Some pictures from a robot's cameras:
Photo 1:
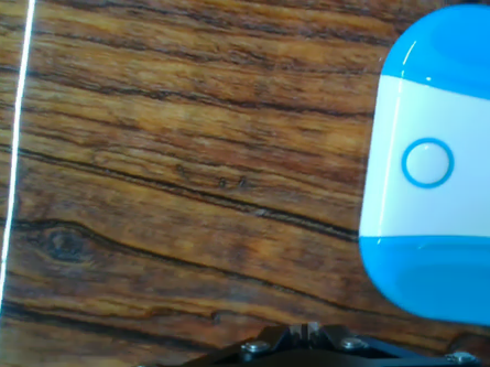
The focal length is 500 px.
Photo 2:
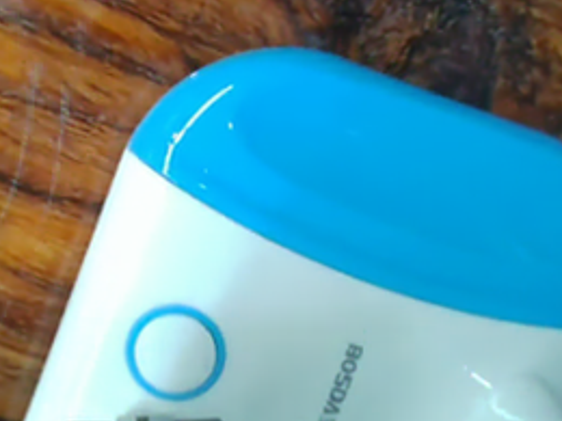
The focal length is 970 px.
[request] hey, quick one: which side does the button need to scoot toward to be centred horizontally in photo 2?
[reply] right
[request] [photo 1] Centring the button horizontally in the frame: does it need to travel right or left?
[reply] left
